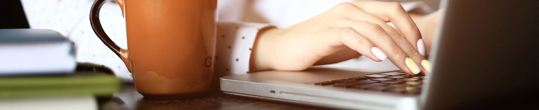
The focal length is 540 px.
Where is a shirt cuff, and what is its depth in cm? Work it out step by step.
Location: (235, 46)
Edge pixels: (222, 75), (246, 22)
Size in pixels = sqrt((246 - 222)^2 + (75 - 22)^2) = 58 px
Physical size: about 8.8 cm
Distance from the camera = focal length * physical size / size in pixels = 540 * 8.8 / 58 = 81.9 cm
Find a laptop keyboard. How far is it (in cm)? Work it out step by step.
Location: (381, 83)
Edge pixels: (314, 83), (427, 77)
Size in pixels = sqrt((427 - 314)^2 + (83 - 77)^2) = 113 px
Physical size: about 12.0 cm
Distance from the camera = focal length * physical size / size in pixels = 540 * 12.0 / 113 = 57.3 cm
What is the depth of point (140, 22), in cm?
60.7
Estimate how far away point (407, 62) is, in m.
0.66
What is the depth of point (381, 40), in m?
0.68
